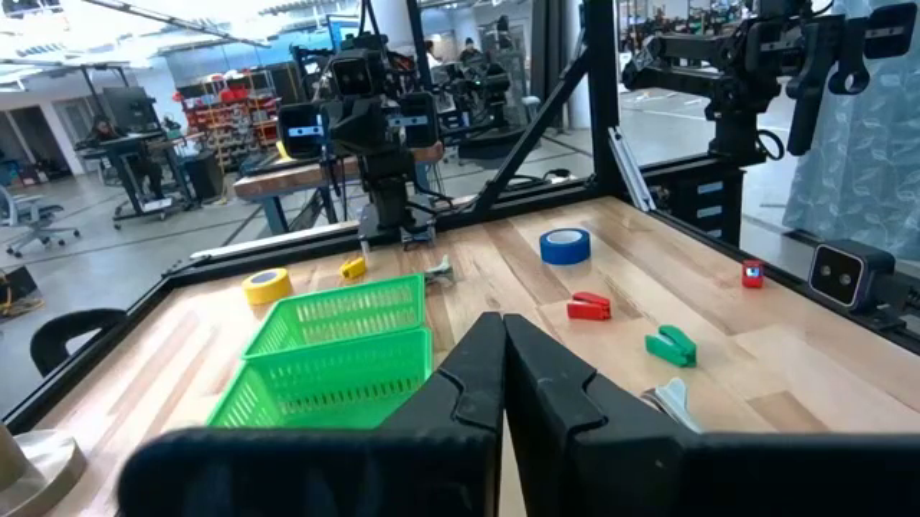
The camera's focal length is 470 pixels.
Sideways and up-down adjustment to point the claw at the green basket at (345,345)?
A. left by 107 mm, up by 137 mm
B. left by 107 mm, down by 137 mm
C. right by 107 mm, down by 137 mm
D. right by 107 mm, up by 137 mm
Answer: B
